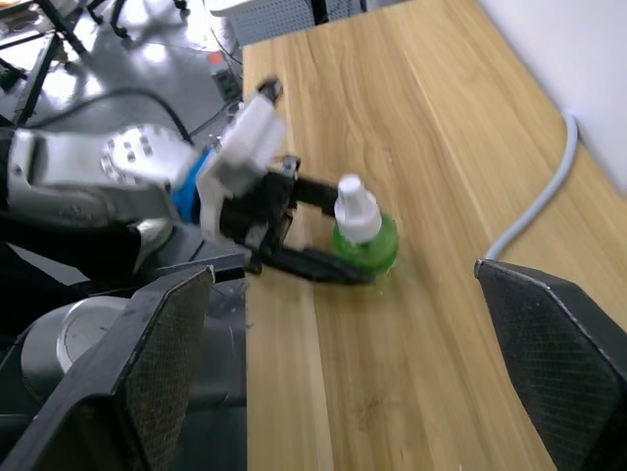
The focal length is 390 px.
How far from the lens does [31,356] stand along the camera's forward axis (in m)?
0.31

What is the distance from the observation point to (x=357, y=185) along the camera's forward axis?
252 mm

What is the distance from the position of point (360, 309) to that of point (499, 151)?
0.20m

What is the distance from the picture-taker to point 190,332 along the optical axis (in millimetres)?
86

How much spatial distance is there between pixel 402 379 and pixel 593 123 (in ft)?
0.95

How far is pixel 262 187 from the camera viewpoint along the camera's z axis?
27.2 centimetres

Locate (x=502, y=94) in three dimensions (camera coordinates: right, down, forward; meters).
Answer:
(0.196, -0.143, 0.393)

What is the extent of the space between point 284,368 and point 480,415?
13.9 cm

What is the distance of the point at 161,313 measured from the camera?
0.238 feet

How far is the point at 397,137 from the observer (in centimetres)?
39.3

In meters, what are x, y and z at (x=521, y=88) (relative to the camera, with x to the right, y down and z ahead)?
(0.215, -0.149, 0.391)

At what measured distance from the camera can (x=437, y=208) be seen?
335 mm

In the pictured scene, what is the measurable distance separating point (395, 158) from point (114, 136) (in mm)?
249

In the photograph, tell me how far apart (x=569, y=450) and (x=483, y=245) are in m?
0.26

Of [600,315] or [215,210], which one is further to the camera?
[215,210]

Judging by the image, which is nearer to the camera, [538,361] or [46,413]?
[46,413]

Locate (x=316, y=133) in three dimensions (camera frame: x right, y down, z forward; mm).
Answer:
(3, -110, 426)

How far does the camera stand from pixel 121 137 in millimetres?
278

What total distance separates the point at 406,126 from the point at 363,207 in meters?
0.18

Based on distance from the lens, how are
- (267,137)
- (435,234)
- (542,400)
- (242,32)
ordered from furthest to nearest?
1. (242,32)
2. (435,234)
3. (267,137)
4. (542,400)

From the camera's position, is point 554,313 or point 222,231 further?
point 222,231

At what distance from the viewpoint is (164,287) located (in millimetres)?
82

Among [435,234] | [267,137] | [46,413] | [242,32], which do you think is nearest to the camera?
[46,413]
